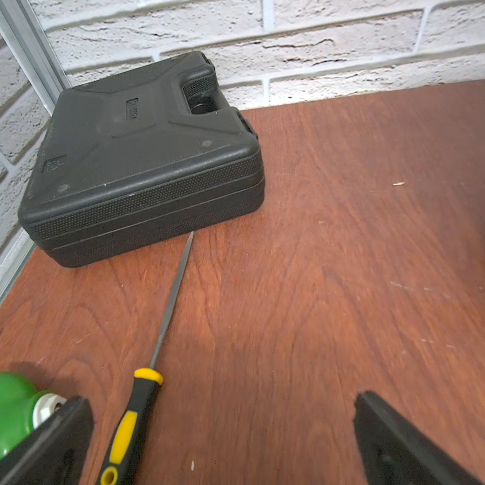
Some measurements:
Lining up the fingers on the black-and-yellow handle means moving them 5.2 cm left and 6.5 cm down.
